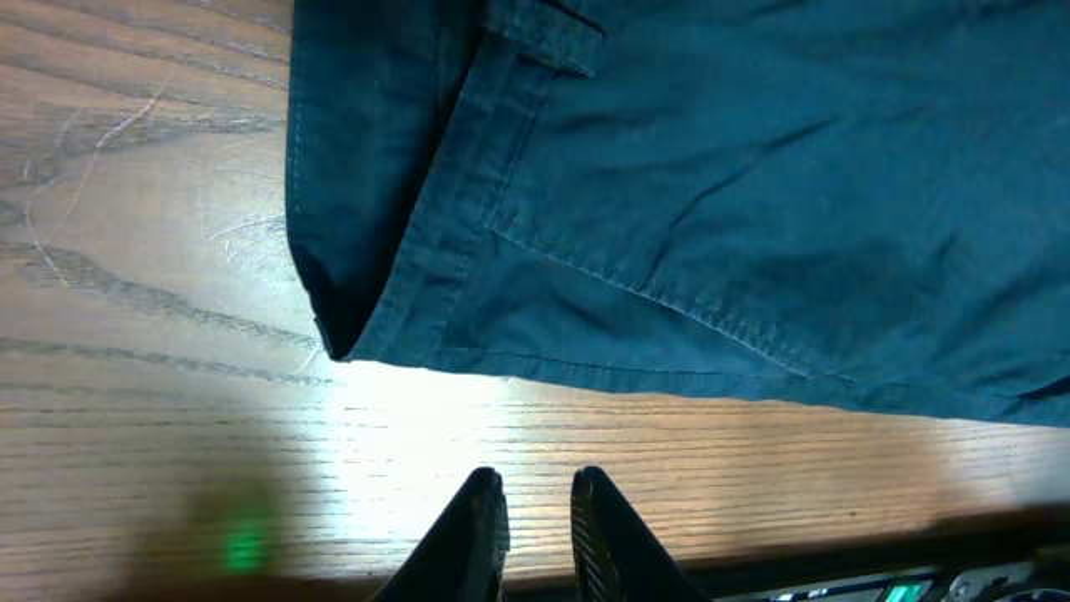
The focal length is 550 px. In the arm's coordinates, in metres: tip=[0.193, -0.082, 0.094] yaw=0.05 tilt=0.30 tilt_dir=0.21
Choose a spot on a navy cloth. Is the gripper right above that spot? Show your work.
Navy cloth: at (686, 198)
Where the gripper would land: (456, 304)
Error right in the image ≈ 0.081 m
Error up in the image ≈ 0.028 m
Image right, in the arm's axes = (cos(yaw), sin(yaw)) = (cos(0.05), sin(0.05)) = (0.999, 0.050)
Image up, in the arm's axes = (-sin(yaw), cos(yaw)) = (-0.050, 0.999)
Move = error right * image right + error up * image up = 0.081 * (0.999, 0.050) + 0.028 * (-0.050, 0.999) = (0.080, 0.032) m
New position = tip + move = (0.193, -0.082) + (0.080, 0.032) = (0.273, -0.050) m
Distance to move = sqrt(0.080^2 + 0.032^2) = 0.086 m
Lined up (within 0.02 m)? 0.086 >= 0.02, so no
